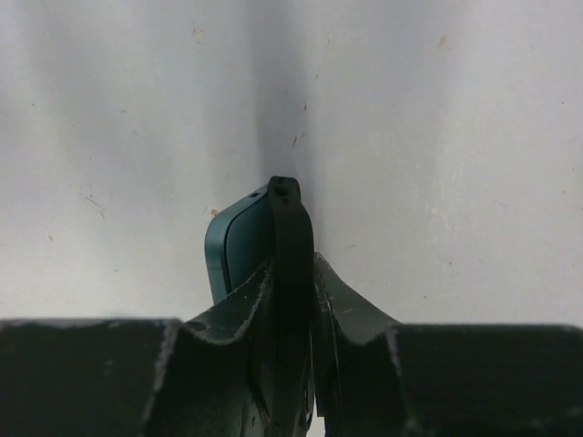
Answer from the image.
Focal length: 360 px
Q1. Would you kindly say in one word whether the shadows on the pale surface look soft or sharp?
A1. Soft

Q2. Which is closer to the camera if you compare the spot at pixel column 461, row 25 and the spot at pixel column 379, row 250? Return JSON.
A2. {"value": "spot at pixel column 461, row 25"}

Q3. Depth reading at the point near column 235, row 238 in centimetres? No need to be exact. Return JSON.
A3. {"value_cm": 13}

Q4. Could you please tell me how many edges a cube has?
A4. Twelve edges

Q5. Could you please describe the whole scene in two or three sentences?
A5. A dark gripper reaches in from the bottom of the view over a pale, plain surface. Beside its narrow black tip is a dark, greenish object with rounded corners. The surface has scattered small specks and marks, with soft shadows across it.

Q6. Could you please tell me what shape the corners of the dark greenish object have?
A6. Rounded

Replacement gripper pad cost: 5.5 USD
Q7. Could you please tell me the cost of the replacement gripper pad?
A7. The replacement gripper pad costs 5.5 USD.

